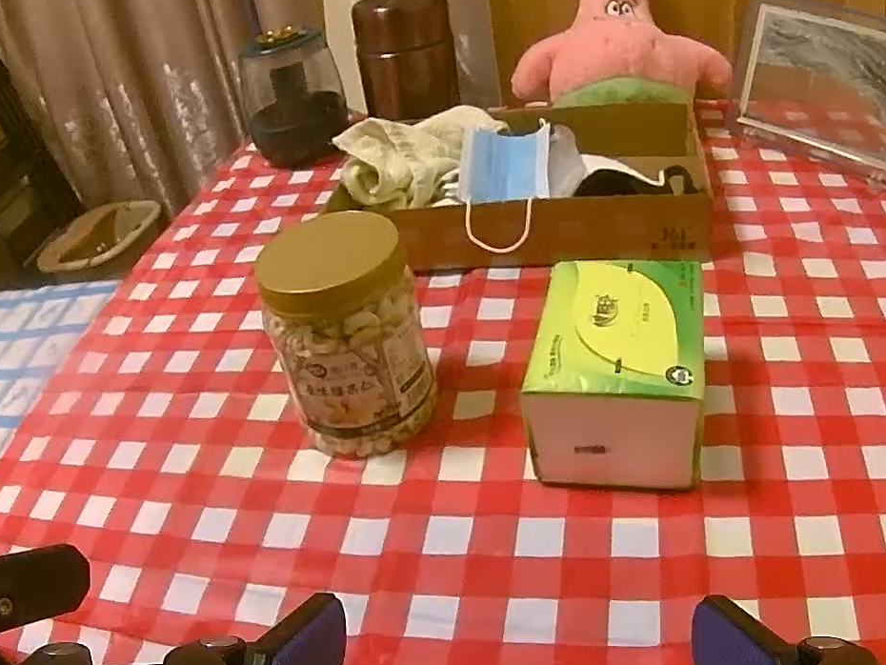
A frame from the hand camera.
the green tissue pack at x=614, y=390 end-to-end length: 14.1 centimeters.
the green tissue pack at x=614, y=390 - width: 9.4 centimeters.
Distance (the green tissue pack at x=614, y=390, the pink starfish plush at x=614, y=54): 47.2 centimeters.
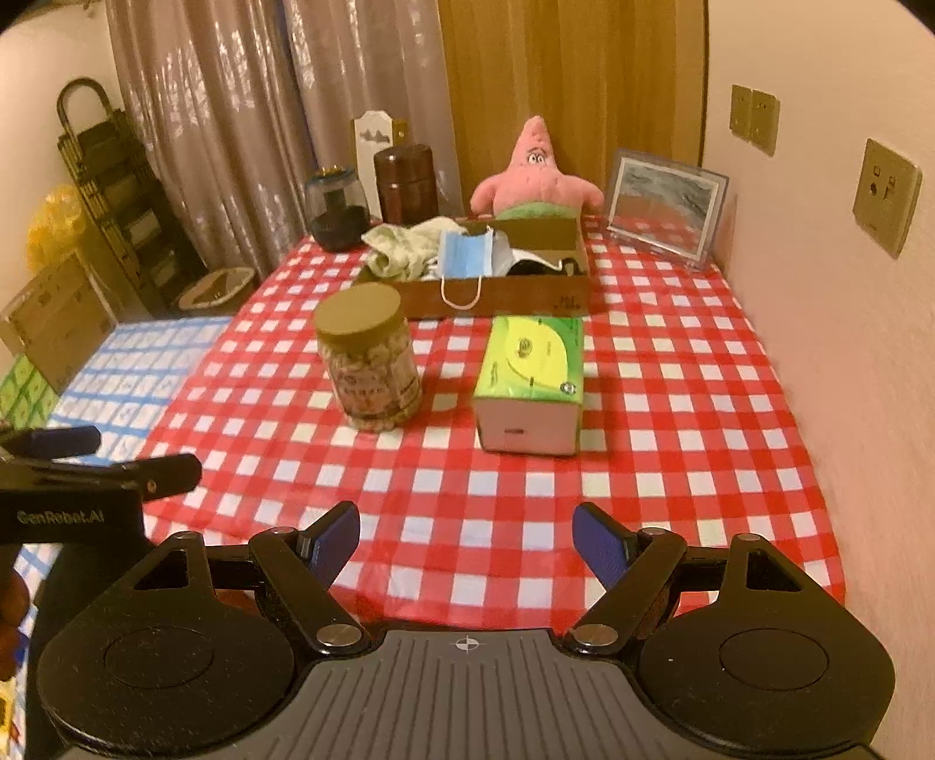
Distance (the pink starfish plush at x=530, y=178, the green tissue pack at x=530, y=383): 47.4 centimeters.
